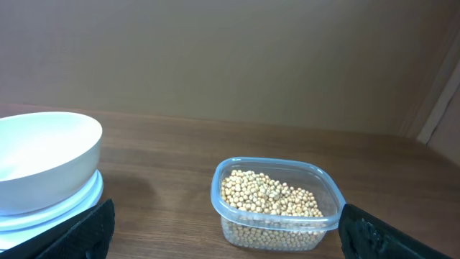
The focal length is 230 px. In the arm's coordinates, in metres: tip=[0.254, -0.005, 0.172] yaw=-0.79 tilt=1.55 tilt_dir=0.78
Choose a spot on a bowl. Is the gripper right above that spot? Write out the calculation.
Bowl: pixel (50, 140)
Spot straight below the gripper: below the image
Error right in the image ≈ -0.263 m
Error up in the image ≈ 0.238 m
Image right, in the arm's axes = (cos(yaw), sin(yaw)) = (cos(-0.79), sin(-0.79)) = (0.704, -0.710)
Image up, in the arm's axes = (-sin(yaw), cos(yaw)) = (0.710, 0.704)
Move = error right * image right + error up * image up = -0.263 * (0.704, -0.710) + 0.238 * (0.710, 0.704) = (-0.016, 0.354) m
New position = tip + move = (0.254, -0.005) + (-0.016, 0.354) = (0.238, 0.349) m
Length of the move = sqrt((-0.016)^2 + 0.354^2) = 0.354 m
Lined up (within 0.02 m)? 0.354 >= 0.02, so no
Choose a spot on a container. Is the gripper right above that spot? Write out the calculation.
Container: pixel (291, 233)
Spot straight below the gripper: below the image
Error right in the image ≈ 0.083 m
Error up in the image ≈ 0.115 m
Image right, in the arm's axes = (cos(yaw), sin(yaw)) = (cos(-0.79), sin(-0.79)) = (0.704, -0.710)
Image up, in the arm's axes = (-sin(yaw), cos(yaw)) = (0.710, 0.704)
Move = error right * image right + error up * image up = 0.083 * (0.704, -0.710) + 0.115 * (0.710, 0.704) = (0.140, 0.022) m
New position = tip + move = (0.254, -0.005) + (0.140, 0.022) = (0.394, 0.017) m
Length of the move = sqrt(0.140^2 + 0.022^2) = 0.142 m
Lined up (within 0.02 m)? 0.142 >= 0.02, so no
